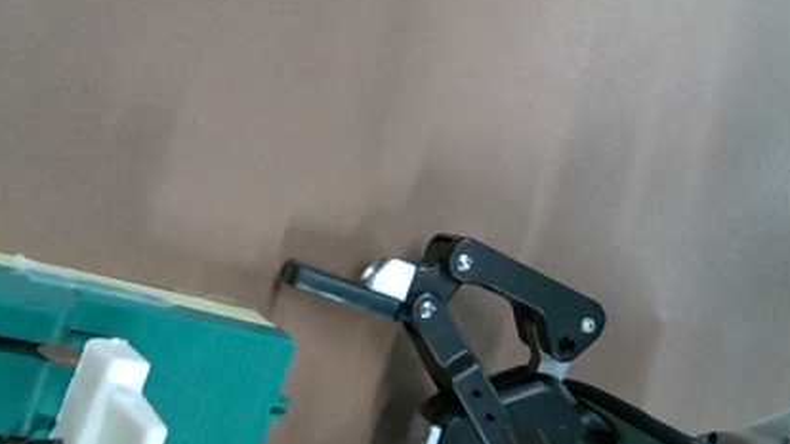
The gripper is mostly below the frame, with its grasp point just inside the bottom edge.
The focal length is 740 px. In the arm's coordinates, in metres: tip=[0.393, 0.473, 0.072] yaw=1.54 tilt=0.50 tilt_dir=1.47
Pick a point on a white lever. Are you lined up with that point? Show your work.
White lever: pixel (111, 437)
Spot straight below the gripper: (213, 367)
Error right in the picture ≈ -0.037 m
Error up in the picture ≈ 0.012 m (as if seen from straight overhead; perspective puts the point's pixel below the landing spot)
Picture right, in the arm's axes = (cos(yaw), sin(yaw)) = (cos(1.54), sin(1.54)) = (0.031, 1.000)
Picture up, in the arm's axes = (-sin(yaw), cos(yaw)) = (-1.000, 0.031)
Move = error right × picture right + error up × picture up = -0.037 × (0.031, 1.000) + 0.012 × (-1.000, 0.031) = (-0.013, -0.037) m
Goal = tip + move = (0.393, 0.473) + (-0.013, -0.037) = (0.380, 0.436) m
Length of the move = √((-0.013)² + (-0.037)²) = 0.039 m
Lined up (within 0.02 m)? 0.039 ≥ 0.02, so no
